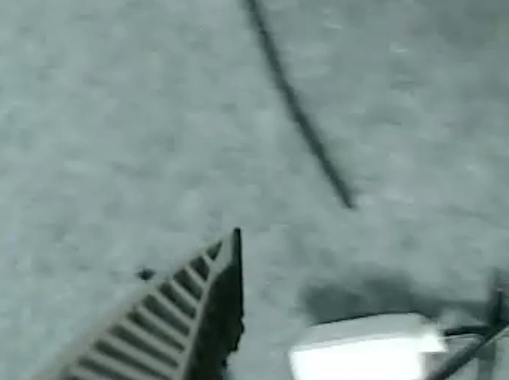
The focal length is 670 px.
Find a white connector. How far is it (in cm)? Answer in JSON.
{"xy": [369, 353], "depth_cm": 25.7}
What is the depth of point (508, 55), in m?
0.251
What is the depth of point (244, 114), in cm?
29.2
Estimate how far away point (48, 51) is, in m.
0.323
